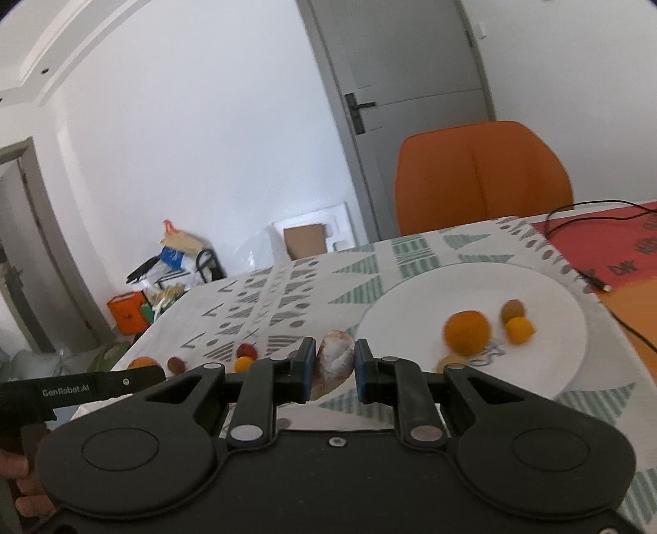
I want to know how far pixel 297,107 is from the camera. -> It's roughly 150cm from the lens.
I want to know how far pixel 439,83 is from the camera. -> It's roughly 135cm from the lens.
I want to know how far pixel 457,178 is from the camera. -> It's roughly 70cm from the lens.
I want to know how far pixel 76,222 is from the camera. -> It's roughly 190cm from the lens.
I want to know how far pixel 523,310 is from the camera. -> It's roughly 25cm from the lens.
I want to know how far pixel 179,159 is from the camera. -> It's roughly 168cm from the lens.
